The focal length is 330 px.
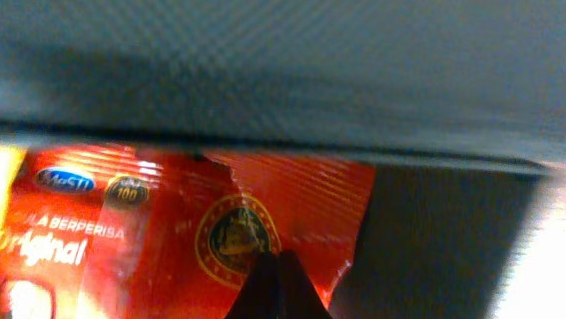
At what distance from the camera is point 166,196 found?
0.313ft

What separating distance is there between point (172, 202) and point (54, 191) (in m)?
0.031

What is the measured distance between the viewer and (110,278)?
9.0cm

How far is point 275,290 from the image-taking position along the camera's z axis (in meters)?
0.074

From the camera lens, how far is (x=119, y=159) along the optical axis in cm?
9.2

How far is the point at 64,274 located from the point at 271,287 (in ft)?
0.193

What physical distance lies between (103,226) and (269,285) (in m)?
0.051

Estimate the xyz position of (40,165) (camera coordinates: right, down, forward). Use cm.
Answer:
(-6.6, 0.2, 8.5)

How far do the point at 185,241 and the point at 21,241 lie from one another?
0.042 metres

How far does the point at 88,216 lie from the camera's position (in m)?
0.089

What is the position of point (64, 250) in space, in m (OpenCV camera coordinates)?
(-0.060, 0.025, 0.087)

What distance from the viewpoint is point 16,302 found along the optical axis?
0.083 metres

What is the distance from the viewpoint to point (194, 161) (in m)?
0.098

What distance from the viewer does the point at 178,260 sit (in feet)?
0.314

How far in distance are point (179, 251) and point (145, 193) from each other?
0.78 inches

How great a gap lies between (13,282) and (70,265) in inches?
0.54

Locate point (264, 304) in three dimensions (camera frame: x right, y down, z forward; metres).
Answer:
(-0.004, 0.030, 0.067)

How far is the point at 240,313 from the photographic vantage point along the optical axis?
0.208 feet
